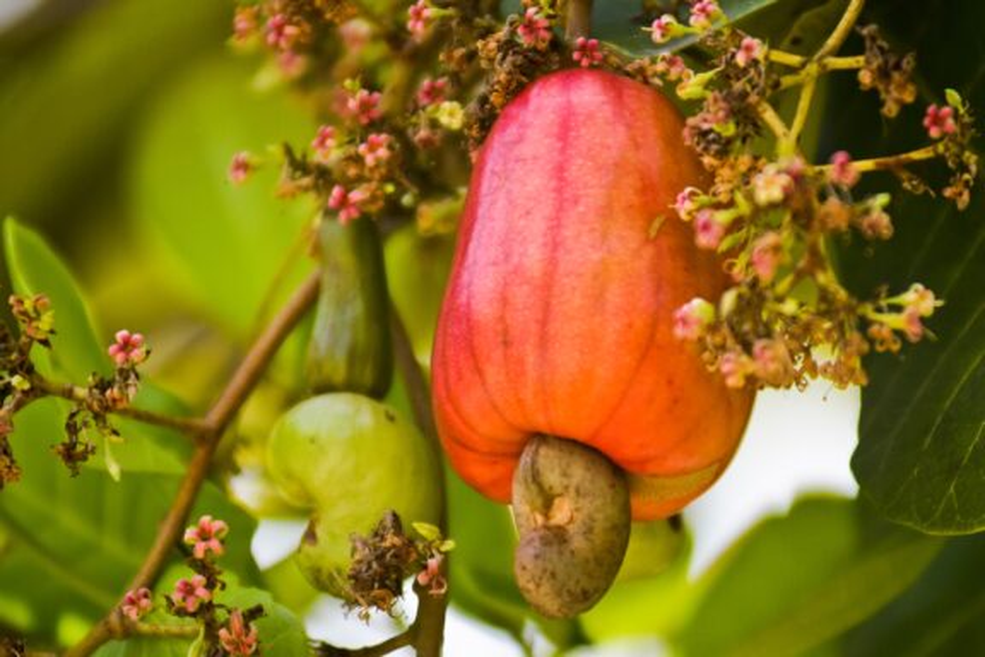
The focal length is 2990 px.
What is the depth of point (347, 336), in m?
0.64
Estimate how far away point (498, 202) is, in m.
0.56
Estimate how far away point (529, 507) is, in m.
0.55
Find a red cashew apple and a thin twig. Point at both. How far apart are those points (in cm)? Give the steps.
Red cashew apple: pixel (580, 332), depth ≈ 54.4 cm
Thin twig: pixel (125, 411), depth ≈ 58.2 cm
Offset across the image ≈ 8.9 cm
Depth offset = 58.2 − 54.4 = 3.8 cm
Total distance = √(offset across the image² + depth offset²) = √(8.9² + 3.8²) = 9.7 cm
